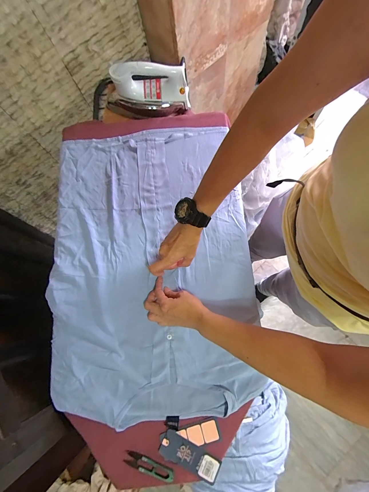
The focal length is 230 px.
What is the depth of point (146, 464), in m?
0.430
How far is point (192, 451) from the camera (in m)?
0.442
